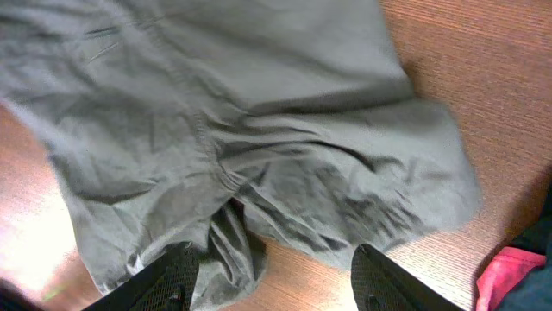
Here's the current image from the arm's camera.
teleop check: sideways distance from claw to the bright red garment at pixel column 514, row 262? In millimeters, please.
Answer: right 235
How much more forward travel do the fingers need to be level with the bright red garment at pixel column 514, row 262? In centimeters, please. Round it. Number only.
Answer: 13
